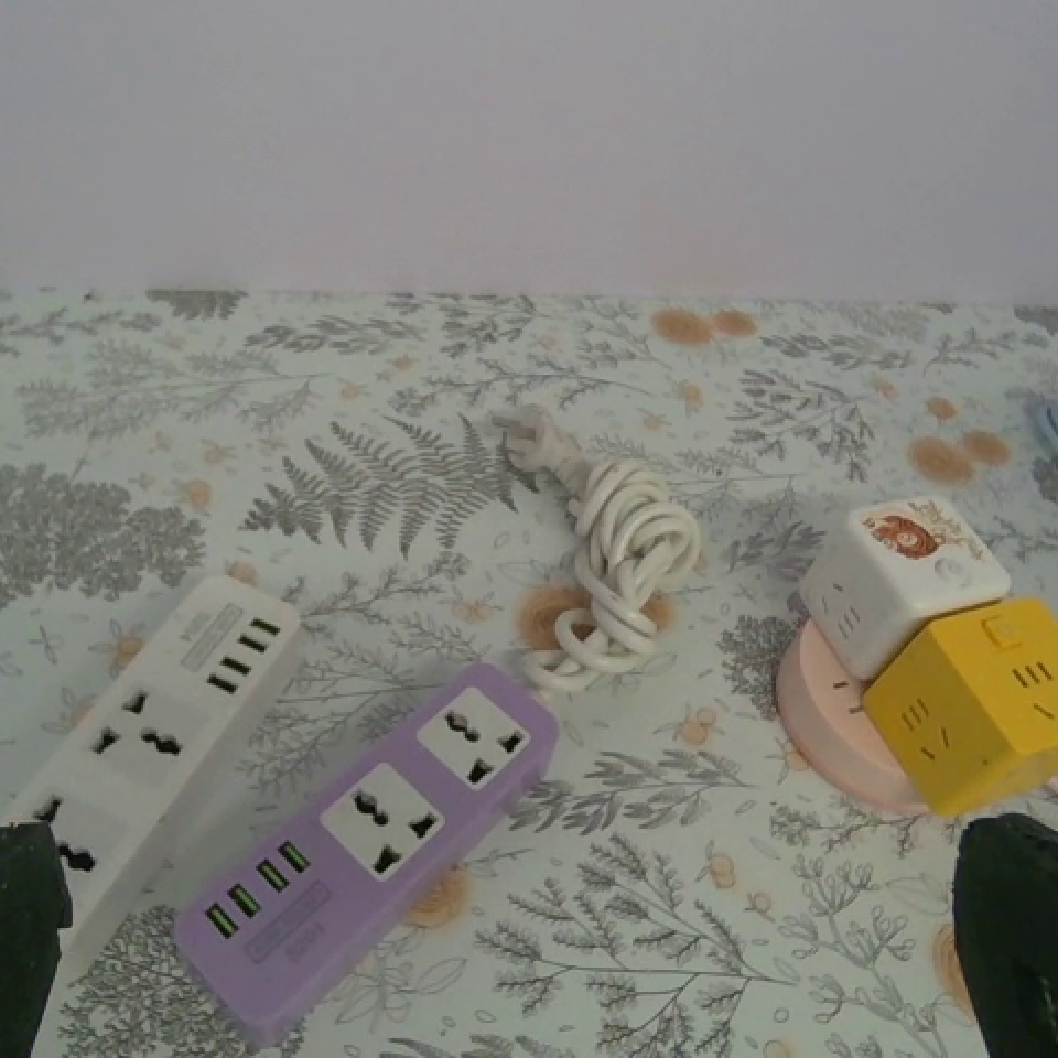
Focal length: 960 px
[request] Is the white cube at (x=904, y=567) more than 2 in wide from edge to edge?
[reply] yes
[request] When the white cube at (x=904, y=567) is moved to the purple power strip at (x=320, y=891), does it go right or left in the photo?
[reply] left
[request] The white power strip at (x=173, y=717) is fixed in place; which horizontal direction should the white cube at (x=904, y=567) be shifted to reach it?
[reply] left
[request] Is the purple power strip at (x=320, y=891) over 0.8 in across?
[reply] yes
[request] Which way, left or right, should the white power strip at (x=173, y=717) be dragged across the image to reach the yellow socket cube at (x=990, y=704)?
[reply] right
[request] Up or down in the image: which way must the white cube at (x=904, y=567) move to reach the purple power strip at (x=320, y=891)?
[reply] down
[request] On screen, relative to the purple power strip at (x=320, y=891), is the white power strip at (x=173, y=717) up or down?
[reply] up
